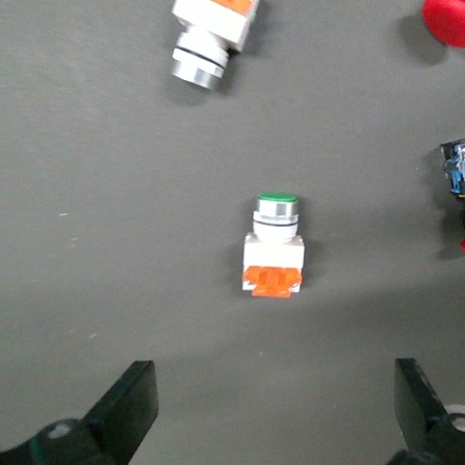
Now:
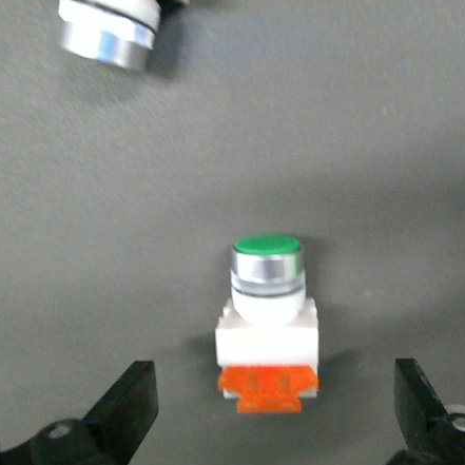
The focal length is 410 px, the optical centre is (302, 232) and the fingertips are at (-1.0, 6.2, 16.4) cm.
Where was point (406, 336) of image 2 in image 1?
[355, 264]
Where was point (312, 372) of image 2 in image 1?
[298, 273]
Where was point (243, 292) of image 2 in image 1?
[260, 222]
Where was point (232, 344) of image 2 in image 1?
[253, 252]
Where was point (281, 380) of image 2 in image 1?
[279, 276]
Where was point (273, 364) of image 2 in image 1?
[276, 267]
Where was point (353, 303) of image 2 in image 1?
[324, 239]
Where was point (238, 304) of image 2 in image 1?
[257, 229]
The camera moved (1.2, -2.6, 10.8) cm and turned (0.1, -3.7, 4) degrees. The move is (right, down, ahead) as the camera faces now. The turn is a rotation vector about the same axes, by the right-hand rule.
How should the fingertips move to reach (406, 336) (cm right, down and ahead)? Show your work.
Same point in image 1: (355, 264)
Lens distortion: small
Corrected for the turn = (355, 264) rotated by (-0.1, 3.7, -4) degrees = (384, 260)
Parallax in y = 260 - 336 = -76 px
Pixels from centre = 260 - 232 = 28 px
Depth = (focal length * move down - pixels from centre * move ahead) / parallax = (410 * (-2.6) - 28 * 10.8) / (-76) = (-1066 - 302.4) / (-76) = -1368.4 / (-76) = 18.0 cm
Right of the camera = (x - centre x) * depth / focal length = (406 - 302) * 18.0 / 410 = 4.6 cm
Down from the camera = (y - centre y) * depth / focal length = (336 - 232) * 18.0 / 410 = 4.6 cm
From the fingertips = (right, down, depth) - fingertips = (4.6, 4.6, 18.0) - (-1.0, 6.2, 16.4) = (5.6, -1.6, 1.6) cm
Would closing now pinch that exact spot? no
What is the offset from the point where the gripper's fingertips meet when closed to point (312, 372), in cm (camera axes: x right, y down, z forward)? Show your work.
Same point in image 1: (298, 273)
Lens distortion: small
Corrected for the turn = (298, 273) rotated by (-0.1, 3.7, -4) degrees = (327, 273)
Parallax in y = 273 - 372 = -99 px
Pixels from centre = 273 - 232 = 41 px
Depth = (focal length * move down - pixels from centre * move ahead) / parallax = (410 * (-2.6) - 41 * 10.8) / (-99) = (-1066 - 442.8) / (-99) = -1508.8 / (-99) = 15.2 cm
Right of the camera = (x - centre x) * depth / focal length = (312 - 302) * 15.2 / 410 = 0.4 cm
Down from the camera = (y - centre y) * depth / focal length = (372 - 232) * 15.2 / 410 = 5.2 cm
From the fingertips = (right, down, depth) - fingertips = (0.4, 5.2, 15.2) - (-1.0, 6.2, 16.4) = (1.4, -1.0, -1.2) cm
Would closing now pinch that exact spot? maybe
